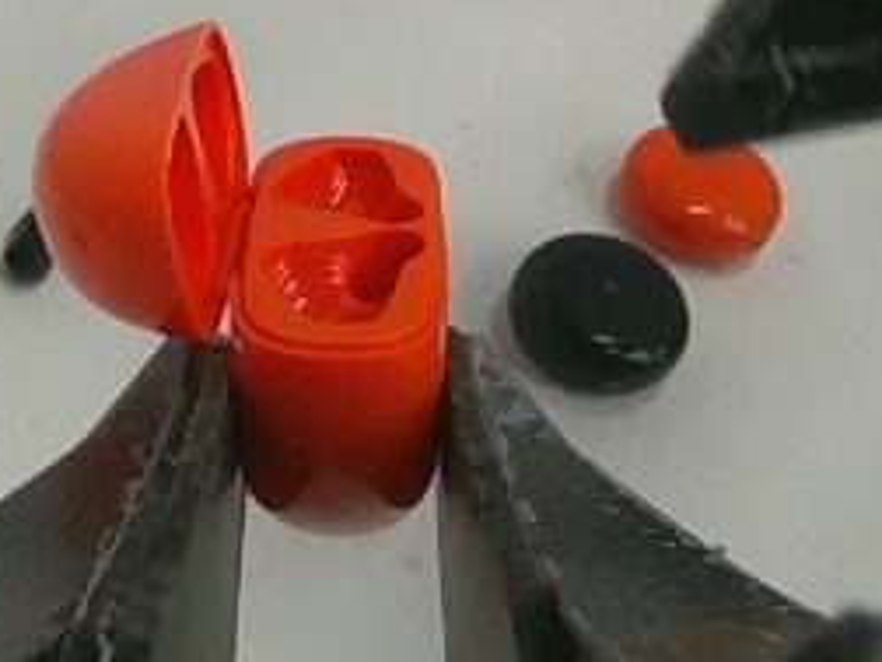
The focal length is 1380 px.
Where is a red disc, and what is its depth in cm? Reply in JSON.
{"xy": [708, 204], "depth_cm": 40.2}
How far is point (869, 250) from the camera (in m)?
0.429
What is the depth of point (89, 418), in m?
0.332
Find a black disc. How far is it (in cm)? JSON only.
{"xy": [600, 309], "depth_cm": 36.2}
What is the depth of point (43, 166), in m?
0.132
